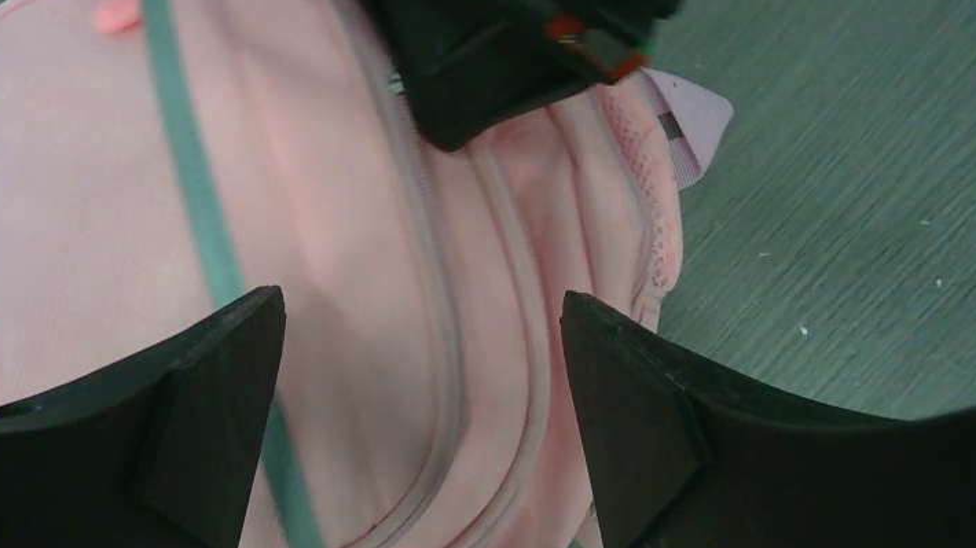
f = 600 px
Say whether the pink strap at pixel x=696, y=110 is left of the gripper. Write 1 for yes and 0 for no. 0
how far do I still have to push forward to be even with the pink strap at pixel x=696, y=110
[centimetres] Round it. About 13 centimetres.
